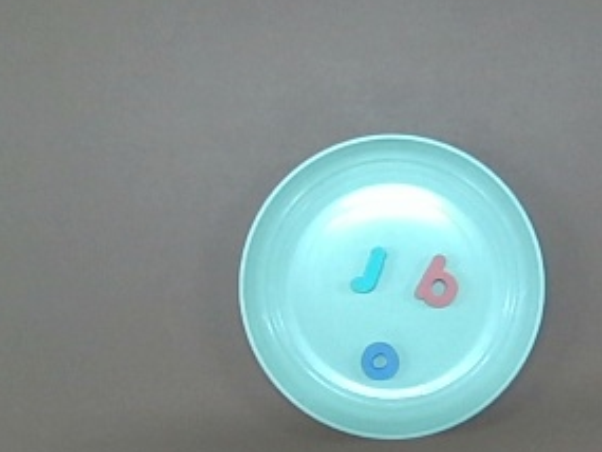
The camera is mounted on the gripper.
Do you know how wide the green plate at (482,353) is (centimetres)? Best guess: 19.7cm.
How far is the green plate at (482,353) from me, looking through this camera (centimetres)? Depth: 54.9cm.
